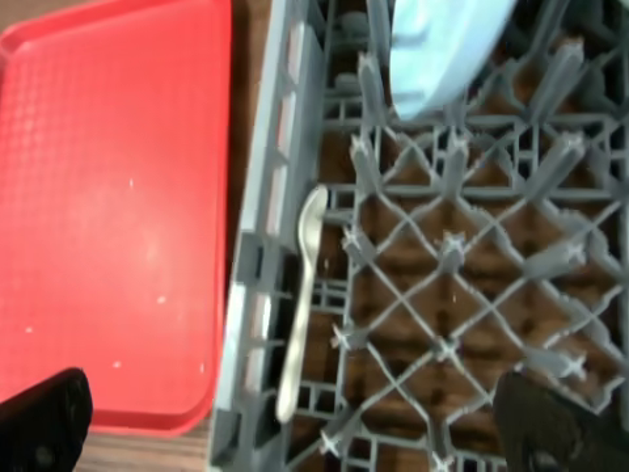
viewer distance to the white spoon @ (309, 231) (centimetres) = 29.6
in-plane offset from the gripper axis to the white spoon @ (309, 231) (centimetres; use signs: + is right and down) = (1.1, 4.9)
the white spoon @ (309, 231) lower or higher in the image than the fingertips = higher
